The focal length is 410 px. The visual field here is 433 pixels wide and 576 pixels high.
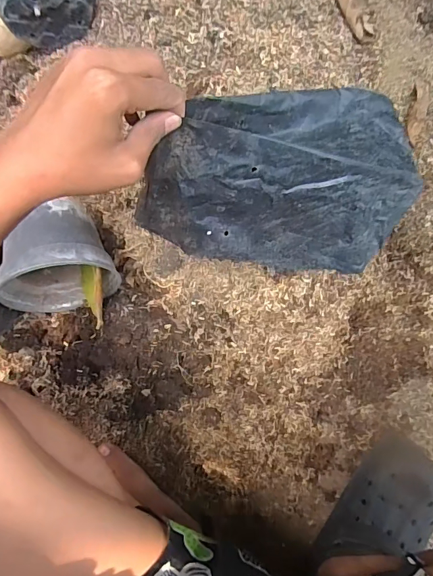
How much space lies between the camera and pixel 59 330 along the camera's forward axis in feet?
1.722

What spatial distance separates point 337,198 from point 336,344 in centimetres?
22.9

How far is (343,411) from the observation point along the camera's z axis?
1.793 feet

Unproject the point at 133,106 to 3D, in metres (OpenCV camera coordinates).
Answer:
(-0.049, -0.106, 0.249)

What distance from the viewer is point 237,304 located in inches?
19.77

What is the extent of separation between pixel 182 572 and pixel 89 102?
362 millimetres

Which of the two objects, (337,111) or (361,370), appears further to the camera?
(361,370)

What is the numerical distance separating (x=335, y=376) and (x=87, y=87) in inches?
17.82

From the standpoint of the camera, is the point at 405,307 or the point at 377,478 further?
the point at 405,307

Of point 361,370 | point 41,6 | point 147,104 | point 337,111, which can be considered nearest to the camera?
point 147,104

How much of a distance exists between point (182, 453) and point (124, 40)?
495mm

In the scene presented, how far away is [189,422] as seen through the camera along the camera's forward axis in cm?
53.2

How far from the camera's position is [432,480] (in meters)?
0.480

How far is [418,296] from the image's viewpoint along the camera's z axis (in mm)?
550

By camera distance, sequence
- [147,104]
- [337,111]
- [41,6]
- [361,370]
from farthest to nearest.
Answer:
[361,370]
[41,6]
[337,111]
[147,104]

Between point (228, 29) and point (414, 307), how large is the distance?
407 millimetres

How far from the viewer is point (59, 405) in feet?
1.640

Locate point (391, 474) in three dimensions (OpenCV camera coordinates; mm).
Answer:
(215, 230, 484)

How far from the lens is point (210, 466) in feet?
1.730

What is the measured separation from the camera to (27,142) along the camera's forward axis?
0.787 feet

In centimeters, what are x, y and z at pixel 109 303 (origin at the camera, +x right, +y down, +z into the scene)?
(-13.2, 2.1, 50.7)

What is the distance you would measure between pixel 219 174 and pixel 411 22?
509 millimetres
